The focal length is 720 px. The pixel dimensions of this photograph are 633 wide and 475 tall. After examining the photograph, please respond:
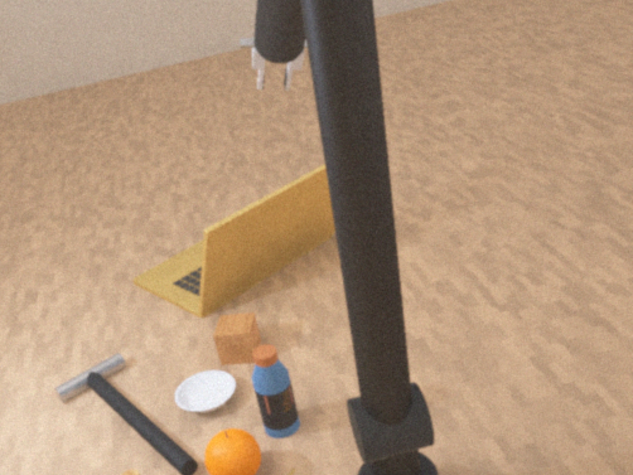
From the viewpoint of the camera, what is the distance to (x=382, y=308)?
0.655m

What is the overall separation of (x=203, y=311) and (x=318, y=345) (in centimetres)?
22.6

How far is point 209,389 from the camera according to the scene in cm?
103.6

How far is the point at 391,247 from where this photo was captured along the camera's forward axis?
0.632m

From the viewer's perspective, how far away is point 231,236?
1126 millimetres

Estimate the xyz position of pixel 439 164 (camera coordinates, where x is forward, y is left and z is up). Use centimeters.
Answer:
(163.8, -27.5, 16.3)

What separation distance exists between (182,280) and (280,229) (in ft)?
0.750

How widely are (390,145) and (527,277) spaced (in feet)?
2.293

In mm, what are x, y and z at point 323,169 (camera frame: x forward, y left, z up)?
(1217, -11, 114)

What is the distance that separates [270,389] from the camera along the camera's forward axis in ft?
2.923

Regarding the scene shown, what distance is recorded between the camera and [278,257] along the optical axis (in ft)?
4.232

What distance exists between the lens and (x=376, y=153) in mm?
582

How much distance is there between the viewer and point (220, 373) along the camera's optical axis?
104.3 centimetres

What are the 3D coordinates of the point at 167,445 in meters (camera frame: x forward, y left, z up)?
(0.912, 0.193, -0.269)

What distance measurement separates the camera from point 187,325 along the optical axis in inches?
47.53
